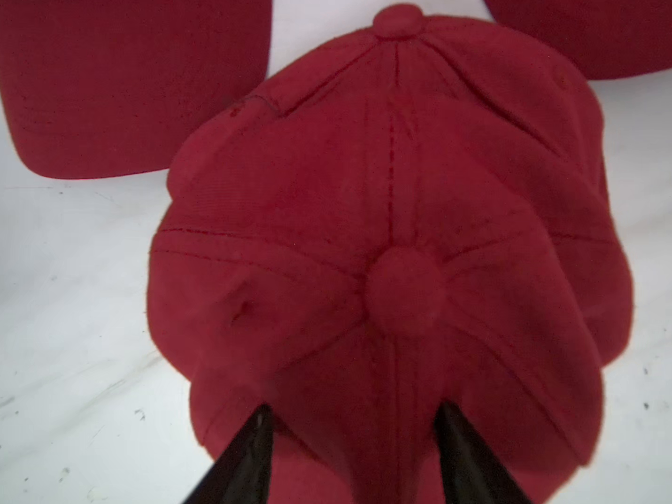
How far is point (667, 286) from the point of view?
15.3cm

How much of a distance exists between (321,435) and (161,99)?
15.5 cm

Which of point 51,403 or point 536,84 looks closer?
point 536,84

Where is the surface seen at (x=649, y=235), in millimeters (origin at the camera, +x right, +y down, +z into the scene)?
(161, -8, 151)

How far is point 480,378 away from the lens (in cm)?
8.3

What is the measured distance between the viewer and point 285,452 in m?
0.094

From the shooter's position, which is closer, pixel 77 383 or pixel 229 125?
pixel 229 125

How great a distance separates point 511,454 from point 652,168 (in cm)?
15.7

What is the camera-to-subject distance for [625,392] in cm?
16.2

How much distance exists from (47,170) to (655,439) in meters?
0.346

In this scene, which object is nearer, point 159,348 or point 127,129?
point 159,348

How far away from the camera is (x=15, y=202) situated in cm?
19.7

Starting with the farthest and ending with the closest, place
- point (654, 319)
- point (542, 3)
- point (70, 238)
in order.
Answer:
point (70, 238) → point (654, 319) → point (542, 3)

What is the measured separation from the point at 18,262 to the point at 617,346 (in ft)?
0.984

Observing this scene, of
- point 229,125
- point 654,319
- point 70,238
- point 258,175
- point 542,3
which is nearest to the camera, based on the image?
point 258,175

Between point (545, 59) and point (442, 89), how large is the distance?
0.034m

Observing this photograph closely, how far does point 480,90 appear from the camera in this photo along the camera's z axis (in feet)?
0.296

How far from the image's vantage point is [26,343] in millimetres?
207

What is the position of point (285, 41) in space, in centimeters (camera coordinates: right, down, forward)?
(-2.6, -10.4, 16.6)

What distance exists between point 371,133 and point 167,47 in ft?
0.420

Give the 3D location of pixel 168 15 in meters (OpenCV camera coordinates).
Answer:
(-0.077, -0.102, 0.148)

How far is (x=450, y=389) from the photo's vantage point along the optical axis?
0.083m

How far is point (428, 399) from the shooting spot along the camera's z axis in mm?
81
